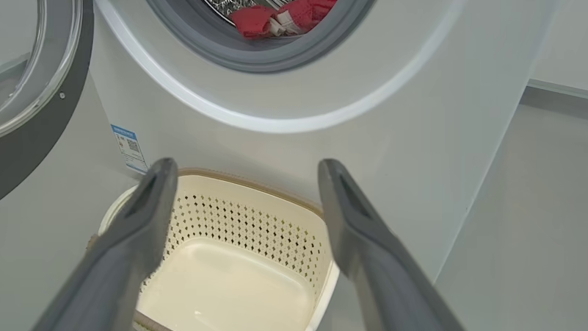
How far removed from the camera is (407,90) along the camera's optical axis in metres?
0.36

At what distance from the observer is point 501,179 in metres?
0.76

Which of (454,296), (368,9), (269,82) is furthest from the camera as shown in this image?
(454,296)

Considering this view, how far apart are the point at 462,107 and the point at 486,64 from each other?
0.138 feet

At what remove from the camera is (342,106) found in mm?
410

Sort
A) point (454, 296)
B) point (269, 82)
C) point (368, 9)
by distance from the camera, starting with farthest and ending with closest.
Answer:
point (454, 296), point (269, 82), point (368, 9)

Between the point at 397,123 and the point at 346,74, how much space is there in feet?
0.24

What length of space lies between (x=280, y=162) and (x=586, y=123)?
31.68 inches

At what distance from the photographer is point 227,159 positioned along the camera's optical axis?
51.3 cm

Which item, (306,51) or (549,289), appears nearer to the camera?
(306,51)

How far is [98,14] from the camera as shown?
1.485ft

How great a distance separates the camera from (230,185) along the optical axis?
50.5 centimetres

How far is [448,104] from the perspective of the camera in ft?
1.16

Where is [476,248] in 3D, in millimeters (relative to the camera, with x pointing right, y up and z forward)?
(285, -133, 622)

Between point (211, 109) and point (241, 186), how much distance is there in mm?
115

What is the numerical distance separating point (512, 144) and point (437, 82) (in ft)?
1.96

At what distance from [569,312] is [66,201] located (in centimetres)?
82.1

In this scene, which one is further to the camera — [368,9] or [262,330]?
[262,330]

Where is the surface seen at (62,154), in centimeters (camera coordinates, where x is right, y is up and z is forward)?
(-51.8, 2.4, 73.0)

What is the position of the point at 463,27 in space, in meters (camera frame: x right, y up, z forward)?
(0.134, 0.111, 0.311)

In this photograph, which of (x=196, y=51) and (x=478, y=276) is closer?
(x=196, y=51)

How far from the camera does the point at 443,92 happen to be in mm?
348

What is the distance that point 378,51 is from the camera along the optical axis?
1.193ft
